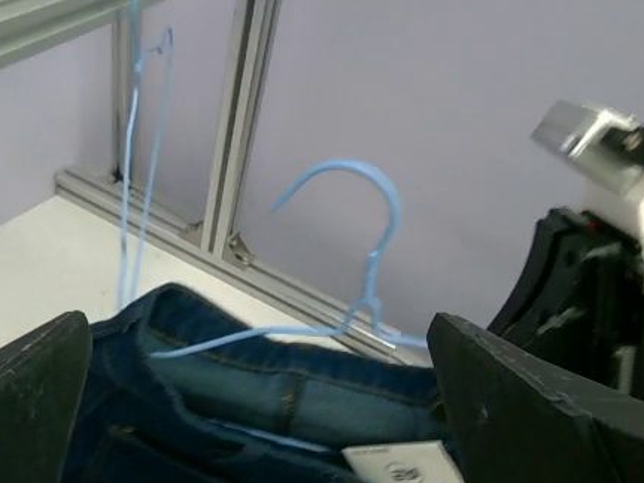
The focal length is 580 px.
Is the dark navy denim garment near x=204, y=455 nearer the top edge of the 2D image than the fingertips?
no
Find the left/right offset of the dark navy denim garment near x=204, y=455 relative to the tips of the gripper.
4 cm to the left
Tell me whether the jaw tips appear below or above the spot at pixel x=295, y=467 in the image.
above
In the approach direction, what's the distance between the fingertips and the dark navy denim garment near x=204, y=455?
6 cm
